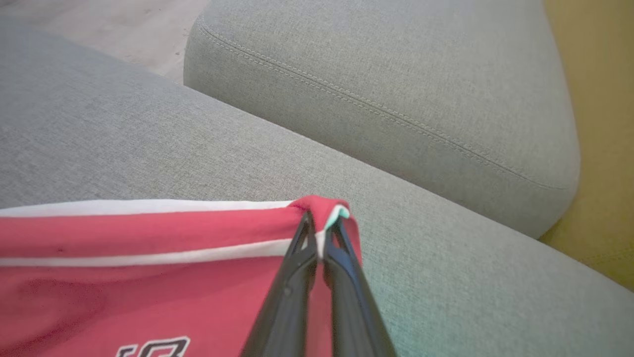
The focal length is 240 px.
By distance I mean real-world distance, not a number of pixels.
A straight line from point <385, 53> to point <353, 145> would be 12.4 centimeters long.
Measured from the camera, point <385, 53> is 30.2 centimeters away.
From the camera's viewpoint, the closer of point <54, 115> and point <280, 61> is point <54, 115>.
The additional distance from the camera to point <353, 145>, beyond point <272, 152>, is 11.9 centimeters.
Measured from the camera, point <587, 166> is 32.4 centimeters away.
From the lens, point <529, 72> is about 37.5 centimeters away.
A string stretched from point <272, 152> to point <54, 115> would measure 14.4 centimeters.
